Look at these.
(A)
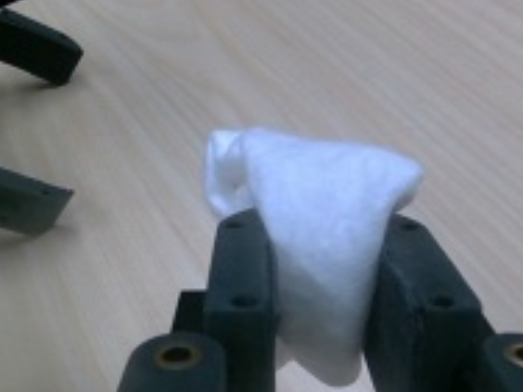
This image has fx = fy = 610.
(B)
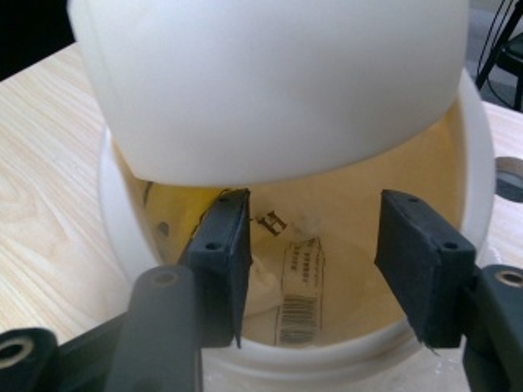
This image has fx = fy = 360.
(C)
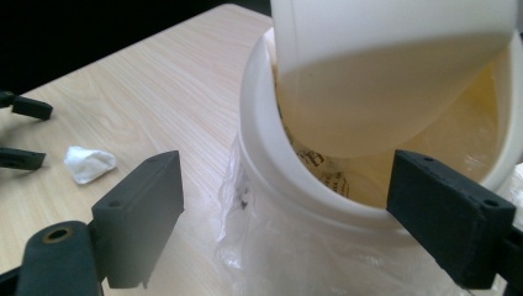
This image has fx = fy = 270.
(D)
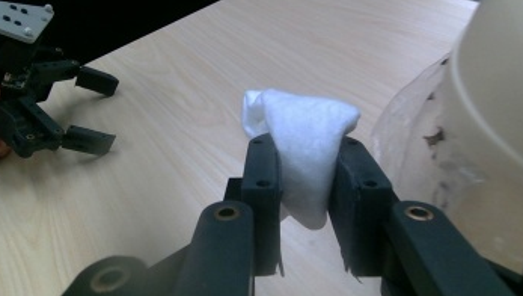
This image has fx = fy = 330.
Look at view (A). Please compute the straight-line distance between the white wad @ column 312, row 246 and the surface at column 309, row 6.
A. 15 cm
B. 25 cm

B

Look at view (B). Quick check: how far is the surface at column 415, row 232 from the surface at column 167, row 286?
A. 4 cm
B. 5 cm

B

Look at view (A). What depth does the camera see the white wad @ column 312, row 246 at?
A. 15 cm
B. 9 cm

B

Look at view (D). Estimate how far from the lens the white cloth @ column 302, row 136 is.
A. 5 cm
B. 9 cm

B

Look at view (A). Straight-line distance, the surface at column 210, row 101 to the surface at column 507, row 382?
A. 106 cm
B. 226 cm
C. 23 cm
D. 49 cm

C

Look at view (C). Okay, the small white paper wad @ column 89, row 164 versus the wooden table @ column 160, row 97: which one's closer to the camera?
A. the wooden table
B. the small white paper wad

B

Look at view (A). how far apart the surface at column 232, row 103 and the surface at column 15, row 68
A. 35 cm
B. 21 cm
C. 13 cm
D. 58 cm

C

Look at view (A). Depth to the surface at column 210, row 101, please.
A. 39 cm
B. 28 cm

B

